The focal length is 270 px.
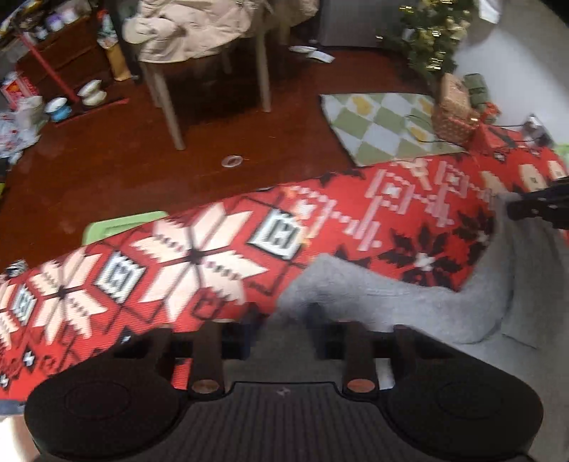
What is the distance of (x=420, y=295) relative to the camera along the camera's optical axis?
0.17m

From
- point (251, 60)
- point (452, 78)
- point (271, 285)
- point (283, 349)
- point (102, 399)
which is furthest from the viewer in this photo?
point (251, 60)

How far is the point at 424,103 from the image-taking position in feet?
3.16

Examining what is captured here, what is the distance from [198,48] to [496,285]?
73.1 cm

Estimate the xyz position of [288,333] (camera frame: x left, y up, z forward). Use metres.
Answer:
(-0.002, -0.053, 0.159)

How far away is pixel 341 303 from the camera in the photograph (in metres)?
0.16

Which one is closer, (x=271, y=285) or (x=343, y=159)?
(x=271, y=285)

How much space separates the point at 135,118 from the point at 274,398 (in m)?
1.22

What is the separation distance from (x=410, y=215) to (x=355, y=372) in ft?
0.57

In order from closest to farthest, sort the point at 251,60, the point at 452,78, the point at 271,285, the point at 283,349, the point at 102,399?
the point at 102,399 < the point at 283,349 < the point at 271,285 < the point at 452,78 < the point at 251,60

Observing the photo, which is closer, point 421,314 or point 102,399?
point 102,399

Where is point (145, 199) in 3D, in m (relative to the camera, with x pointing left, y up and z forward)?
(0.454, 0.161, 0.774)

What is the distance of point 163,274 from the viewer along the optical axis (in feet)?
0.58

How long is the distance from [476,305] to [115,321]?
0.919 feet

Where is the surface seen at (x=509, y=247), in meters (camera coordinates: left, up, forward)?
(-0.216, 0.001, 0.185)

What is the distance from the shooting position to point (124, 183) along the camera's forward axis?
795mm

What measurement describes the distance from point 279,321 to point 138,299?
0.343 ft

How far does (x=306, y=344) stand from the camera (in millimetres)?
157

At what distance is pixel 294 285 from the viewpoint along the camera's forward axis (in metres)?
0.16

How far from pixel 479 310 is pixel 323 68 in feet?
4.06

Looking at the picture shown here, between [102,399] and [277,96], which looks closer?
[102,399]

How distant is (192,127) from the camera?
876 millimetres

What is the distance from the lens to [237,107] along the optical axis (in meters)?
0.91
